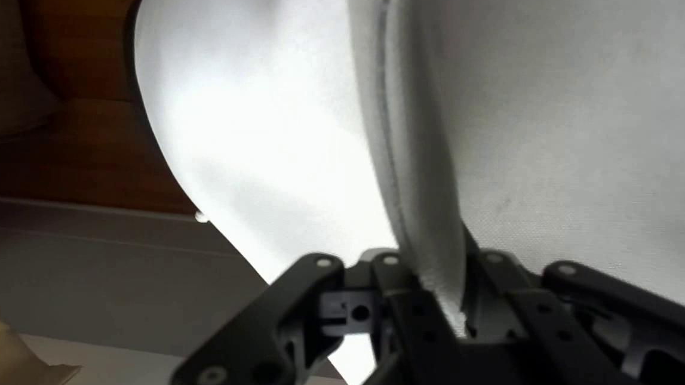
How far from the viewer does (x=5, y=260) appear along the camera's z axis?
110.4 centimetres

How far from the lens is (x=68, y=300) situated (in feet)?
3.172

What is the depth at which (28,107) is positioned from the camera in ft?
3.656

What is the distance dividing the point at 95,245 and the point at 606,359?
4.284 ft

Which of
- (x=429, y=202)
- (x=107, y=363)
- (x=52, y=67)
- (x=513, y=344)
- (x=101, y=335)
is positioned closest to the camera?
(x=513, y=344)

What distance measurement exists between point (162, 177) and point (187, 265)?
31.4 centimetres

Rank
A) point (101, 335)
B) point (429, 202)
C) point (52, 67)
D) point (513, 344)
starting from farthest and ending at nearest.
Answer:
1. point (52, 67)
2. point (101, 335)
3. point (429, 202)
4. point (513, 344)

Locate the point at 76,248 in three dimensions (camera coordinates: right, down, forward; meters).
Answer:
(-0.701, 0.146, 1.161)

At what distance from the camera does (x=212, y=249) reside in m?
1.160

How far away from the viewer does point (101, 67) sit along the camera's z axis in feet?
3.786

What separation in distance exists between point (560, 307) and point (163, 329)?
3.054 ft

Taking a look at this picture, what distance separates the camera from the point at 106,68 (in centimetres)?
115.4

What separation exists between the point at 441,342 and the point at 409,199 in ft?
0.187

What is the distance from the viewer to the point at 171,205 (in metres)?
1.299

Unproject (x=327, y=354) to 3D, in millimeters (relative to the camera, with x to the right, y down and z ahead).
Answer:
(-4, 44, 120)

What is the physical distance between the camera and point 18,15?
1.062m

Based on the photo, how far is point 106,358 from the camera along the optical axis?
672 mm

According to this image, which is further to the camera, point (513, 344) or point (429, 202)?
point (429, 202)

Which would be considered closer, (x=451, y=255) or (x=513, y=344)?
(x=513, y=344)

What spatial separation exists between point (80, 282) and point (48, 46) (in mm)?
618

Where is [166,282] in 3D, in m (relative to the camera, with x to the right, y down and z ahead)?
(-0.413, 0.213, 1.035)

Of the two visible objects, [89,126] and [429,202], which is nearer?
[429,202]

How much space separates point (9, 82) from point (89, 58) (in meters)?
0.187
